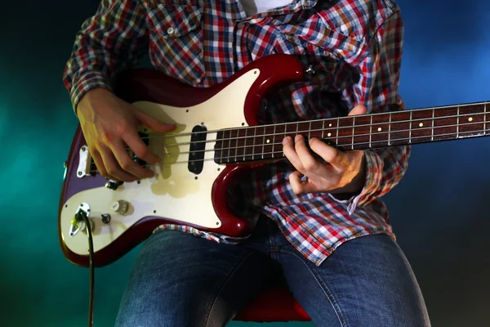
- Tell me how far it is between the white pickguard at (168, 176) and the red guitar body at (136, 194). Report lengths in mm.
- Approximately 66 millimeters.
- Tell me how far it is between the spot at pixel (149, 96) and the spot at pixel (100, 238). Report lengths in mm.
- Approximately 255 millimeters.
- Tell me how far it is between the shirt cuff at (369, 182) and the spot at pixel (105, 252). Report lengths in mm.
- Approximately 457 millimeters.
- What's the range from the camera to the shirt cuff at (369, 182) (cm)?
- That's 115.7 centimeters.
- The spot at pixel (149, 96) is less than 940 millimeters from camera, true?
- no
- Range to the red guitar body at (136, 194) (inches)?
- It's 49.3 inches away.
